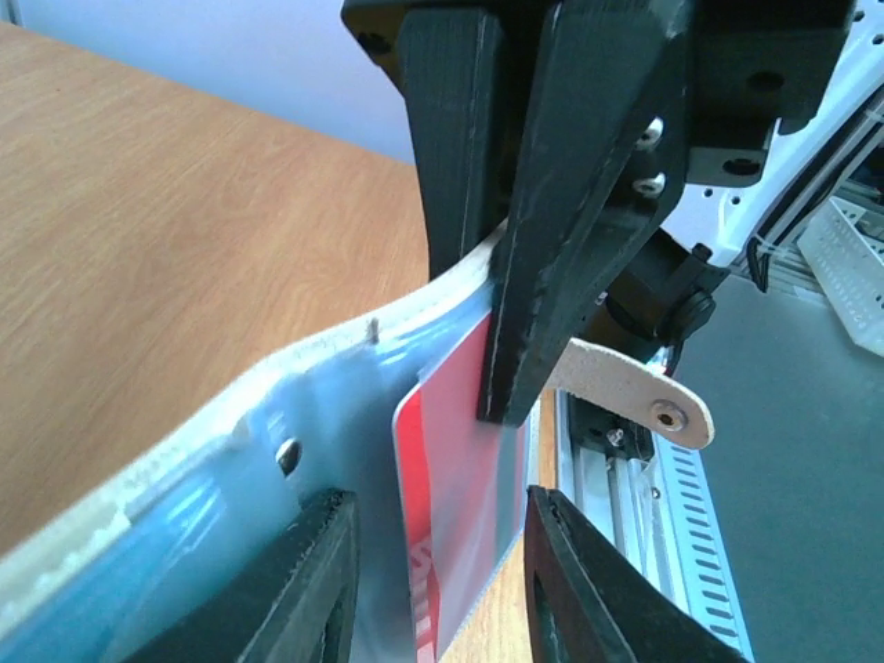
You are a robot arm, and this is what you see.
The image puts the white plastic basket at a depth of 718 mm.
